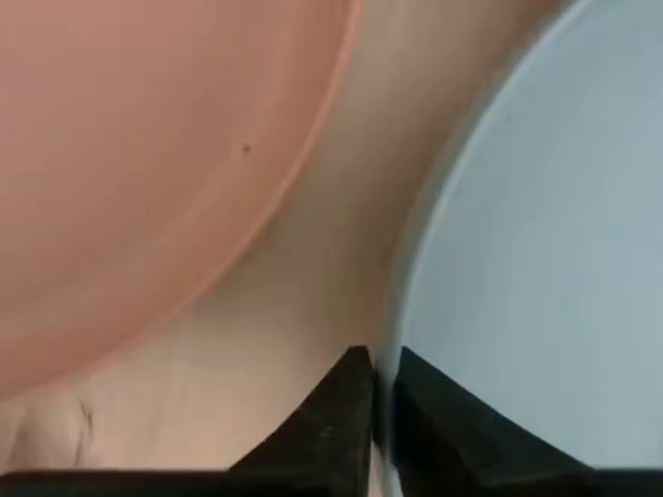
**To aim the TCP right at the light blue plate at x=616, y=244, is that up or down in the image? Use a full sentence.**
In the camera picture, the jaws need to travel toward the light blue plate at x=616, y=244 by going up.

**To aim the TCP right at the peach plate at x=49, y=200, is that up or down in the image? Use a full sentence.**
In the camera picture, the jaws need to travel toward the peach plate at x=49, y=200 by going up.

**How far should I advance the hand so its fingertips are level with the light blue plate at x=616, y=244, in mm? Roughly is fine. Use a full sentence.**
For the fingertips to be even with the light blue plate at x=616, y=244, the arm must advance 30 mm.

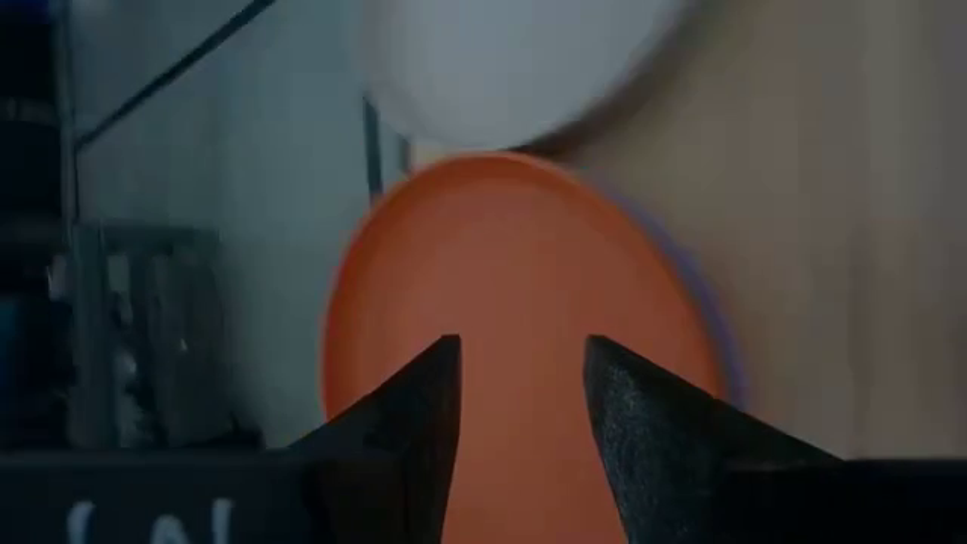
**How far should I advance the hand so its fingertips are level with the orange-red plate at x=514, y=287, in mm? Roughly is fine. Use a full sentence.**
For the fingertips to be even with the orange-red plate at x=514, y=287, the arm must advance 107 mm.

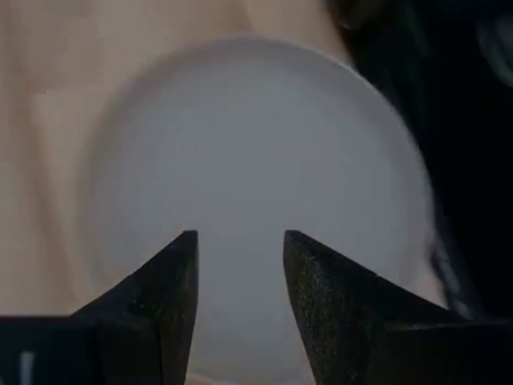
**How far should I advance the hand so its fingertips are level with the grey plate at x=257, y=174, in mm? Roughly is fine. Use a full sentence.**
For the fingertips to be even with the grey plate at x=257, y=174, the arm must advance 106 mm.

